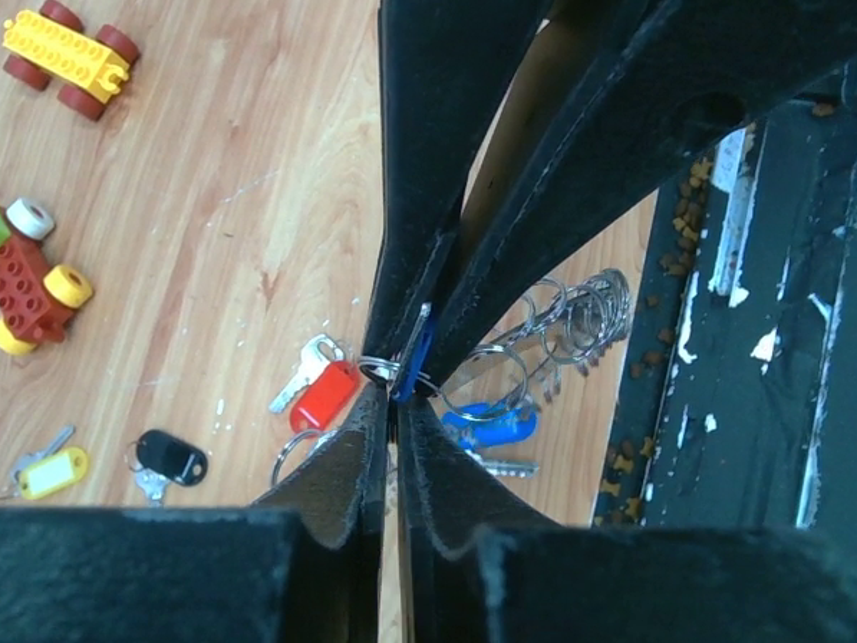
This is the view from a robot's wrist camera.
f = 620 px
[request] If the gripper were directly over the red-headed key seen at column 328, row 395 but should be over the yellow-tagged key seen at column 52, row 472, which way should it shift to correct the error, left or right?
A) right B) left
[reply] B
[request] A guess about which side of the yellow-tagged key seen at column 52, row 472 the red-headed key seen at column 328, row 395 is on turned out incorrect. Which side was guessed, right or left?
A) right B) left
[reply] B
